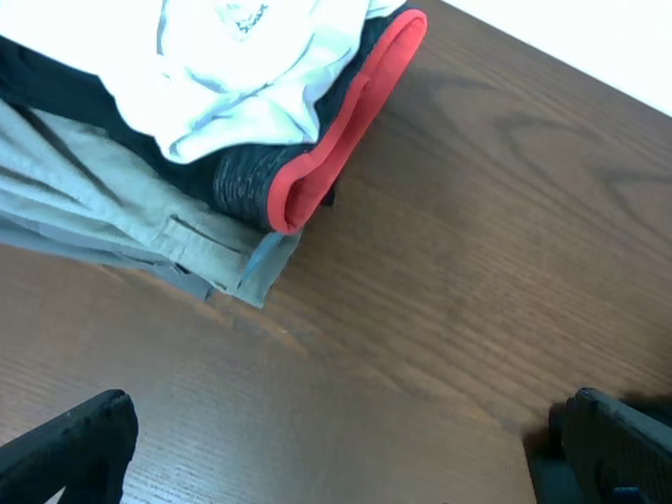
[request] Pixel (573, 104) nearer to the lens than pixel (76, 109)?
[reply] No.
[request] Length of the straight line joining pixel (569, 154) and pixel (107, 459)? A rough figure will do.
[reply] 0.44 m.
[request] Find the depth of pixel (263, 325). A rough figure will do.
[reply] 0.33 m.
[request] i need the depth for pixel (107, 459)
A rough figure will do.
[reply] 0.09 m.
[request] Let me check the distance from pixel (263, 325) to pixel (76, 109). A rough figure will do.
[reply] 0.18 m.
[request] I want to know how far pixel (569, 154) is from the camera. A rough figure will do.
[reply] 0.41 m.
[request] distance from camera to pixel (387, 303)? A rough figure will do.
[reply] 0.35 m.
